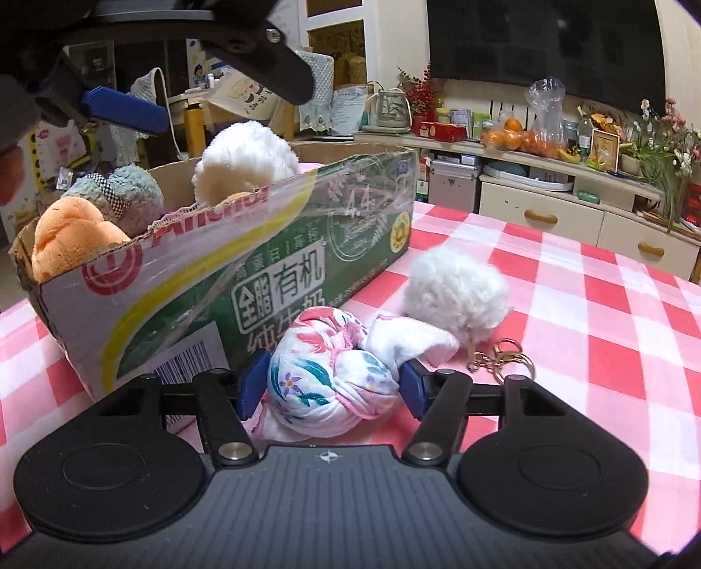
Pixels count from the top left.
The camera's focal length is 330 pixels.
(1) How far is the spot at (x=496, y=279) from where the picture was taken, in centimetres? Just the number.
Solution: 18
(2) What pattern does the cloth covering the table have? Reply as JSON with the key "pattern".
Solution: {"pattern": "checked"}
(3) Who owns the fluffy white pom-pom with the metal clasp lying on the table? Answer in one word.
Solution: Unknown
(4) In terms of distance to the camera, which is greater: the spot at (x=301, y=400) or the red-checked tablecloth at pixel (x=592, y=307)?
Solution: red-checked tablecloth at pixel (x=592, y=307)
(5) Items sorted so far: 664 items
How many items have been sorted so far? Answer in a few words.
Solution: 664 items
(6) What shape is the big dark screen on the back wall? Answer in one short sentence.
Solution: It is a wide rectangle.
